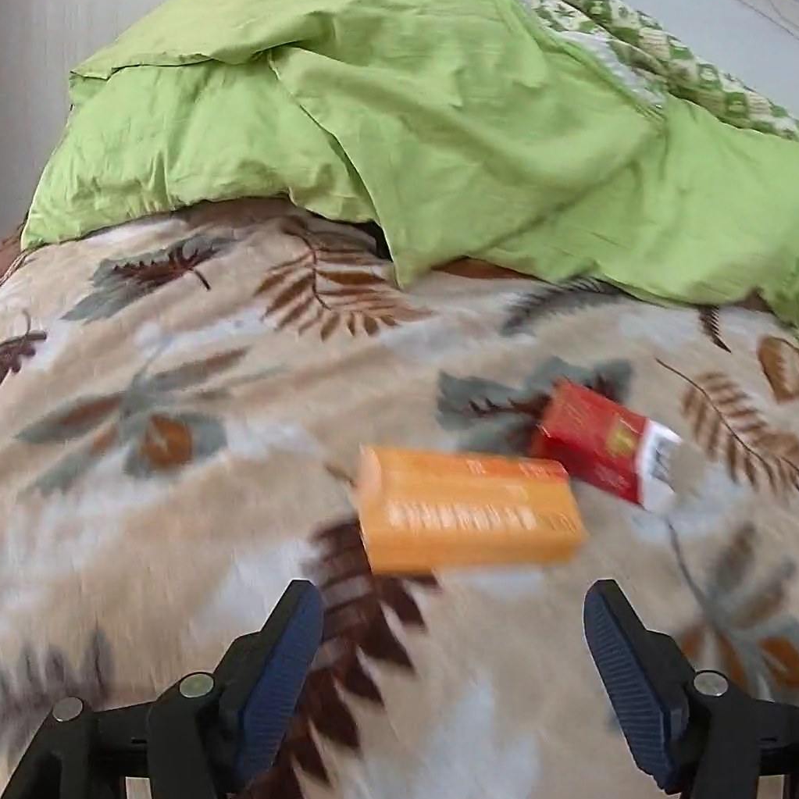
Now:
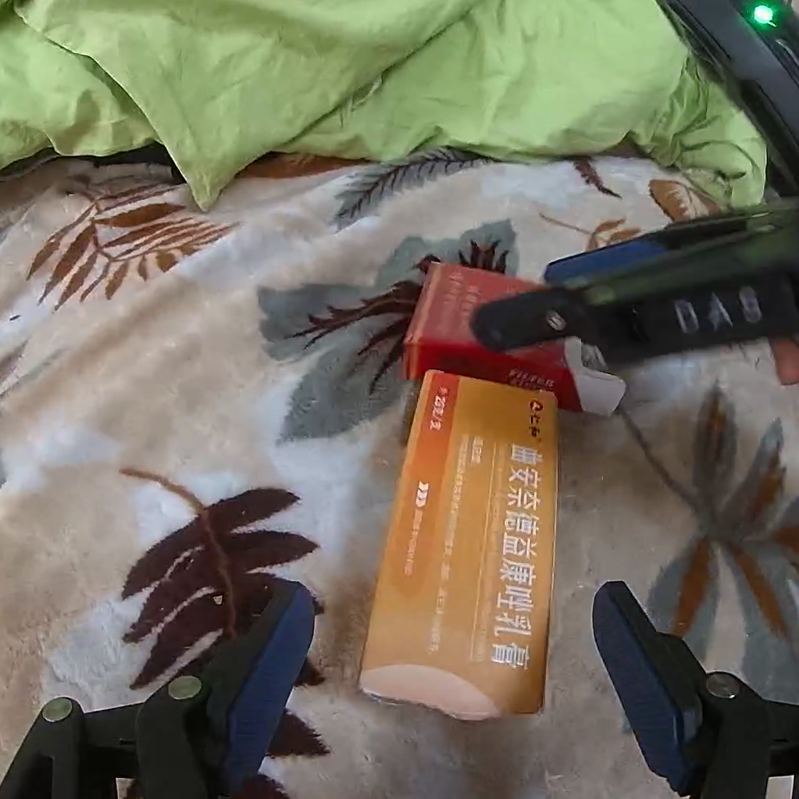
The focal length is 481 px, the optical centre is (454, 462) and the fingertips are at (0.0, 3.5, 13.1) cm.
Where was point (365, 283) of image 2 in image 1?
[514, 387]
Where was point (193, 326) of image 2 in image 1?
[390, 385]
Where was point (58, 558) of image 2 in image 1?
[265, 505]
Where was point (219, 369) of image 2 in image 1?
[404, 421]
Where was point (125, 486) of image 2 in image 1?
[326, 477]
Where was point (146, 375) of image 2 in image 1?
[351, 408]
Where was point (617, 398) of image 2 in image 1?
[669, 507]
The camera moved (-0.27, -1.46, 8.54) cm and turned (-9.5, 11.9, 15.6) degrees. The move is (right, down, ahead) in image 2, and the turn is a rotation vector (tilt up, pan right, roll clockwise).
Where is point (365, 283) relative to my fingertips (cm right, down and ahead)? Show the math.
Same point in image 1: (514, 387)
Lens distortion: too large to triangulate
Estimated depth ≈ 21.5 cm
Right of the camera ≈ -4.3 cm
Down from the camera ≈ -8.5 cm
Offset = (right, down, depth) - fingertips = (-4.3, -8.5, 21.5) - (0.0, 3.5, 13.1) = (-4.3, -12.0, 8.4) cm
Between the fingers? no
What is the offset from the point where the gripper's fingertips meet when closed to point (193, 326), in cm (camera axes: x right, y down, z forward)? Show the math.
Same point in image 1: (390, 385)
Lens distortion: too large to triangulate
Estimated depth ≈ 17.8 cm
Right of the camera ≈ -11.2 cm
Down from the camera ≈ -5.8 cm
Offset = (right, down, depth) - fingertips = (-11.2, -5.8, 17.8) - (0.0, 3.5, 13.1) = (-11.2, -9.3, 4.7) cm
Between the fingers? no
